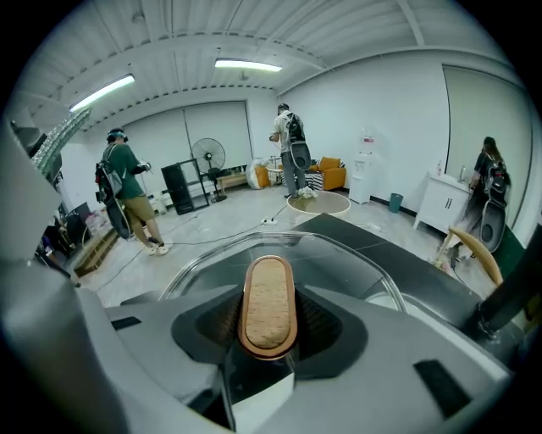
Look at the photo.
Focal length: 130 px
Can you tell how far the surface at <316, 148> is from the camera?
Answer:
Approx. 2.84 m
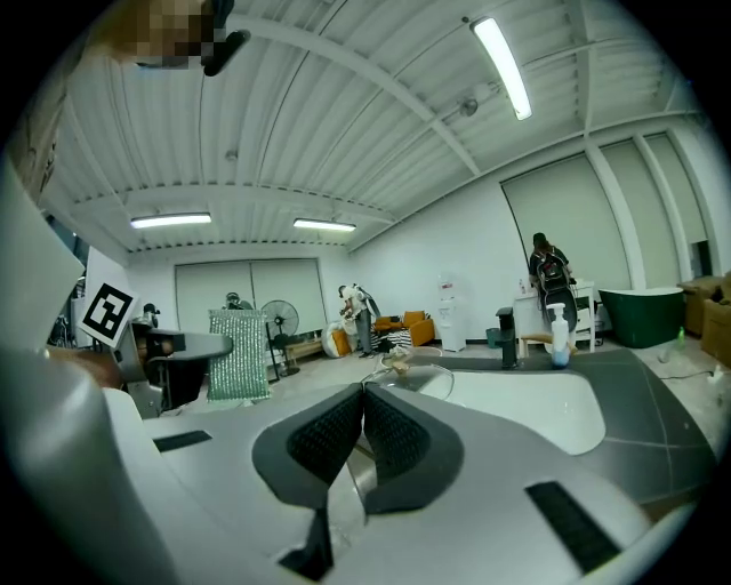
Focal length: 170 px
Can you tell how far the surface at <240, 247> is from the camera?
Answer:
Approx. 3.29 m
